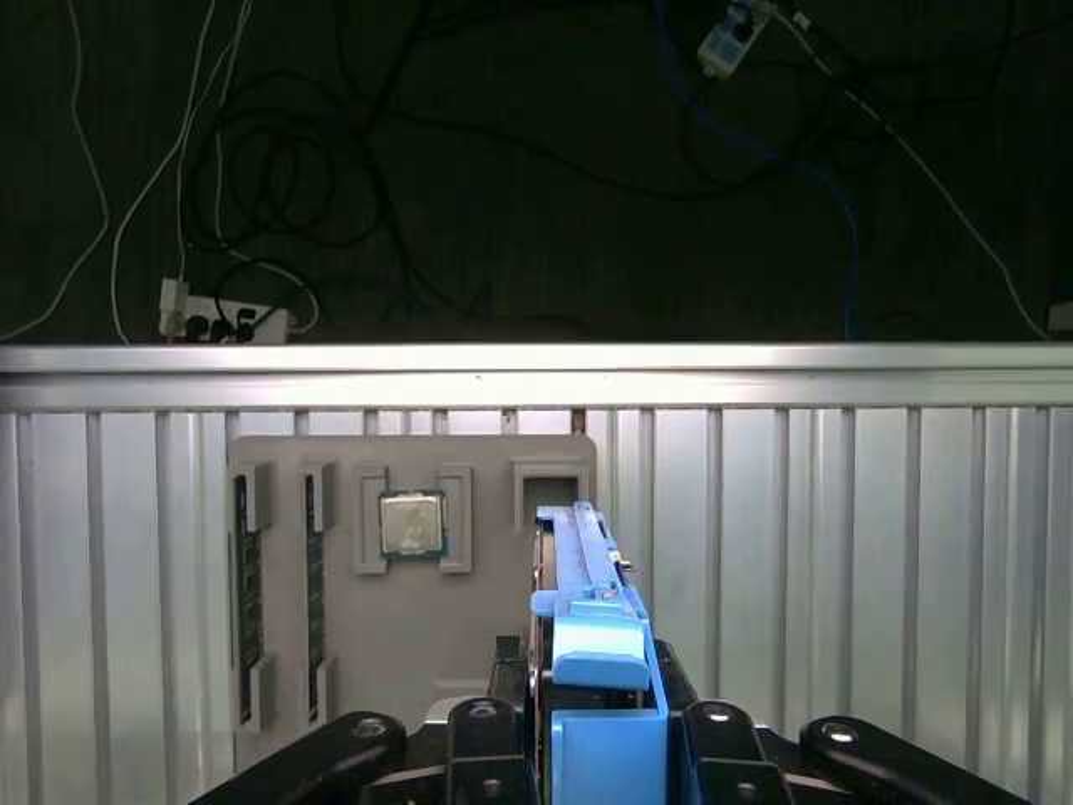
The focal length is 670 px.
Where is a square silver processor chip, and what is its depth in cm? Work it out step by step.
Location: (411, 515)
Opposite edges: (413, 492), (413, 555)
Size in the image = 555 - 492 = 63 px
Actual size ≈ 3.5 cm
Distance = focal length × actual size / size in the image = 670 × 3.5 / 63 = 37.2 cm
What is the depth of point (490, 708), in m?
0.108
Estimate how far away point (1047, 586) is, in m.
0.399
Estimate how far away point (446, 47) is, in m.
1.195
